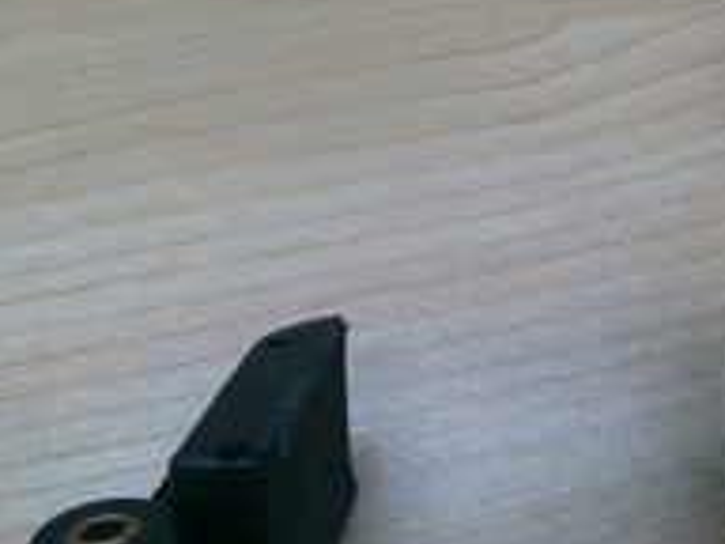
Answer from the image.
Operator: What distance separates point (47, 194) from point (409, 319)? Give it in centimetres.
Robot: 6.6 centimetres.
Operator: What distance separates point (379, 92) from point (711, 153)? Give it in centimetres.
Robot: 5.9 centimetres.
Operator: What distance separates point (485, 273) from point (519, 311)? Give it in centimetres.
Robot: 0.9 centimetres.
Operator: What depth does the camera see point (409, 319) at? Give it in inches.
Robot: 4.8 inches.
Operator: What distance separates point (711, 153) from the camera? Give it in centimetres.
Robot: 13.4 centimetres.
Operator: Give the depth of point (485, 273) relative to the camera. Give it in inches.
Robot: 4.9 inches.
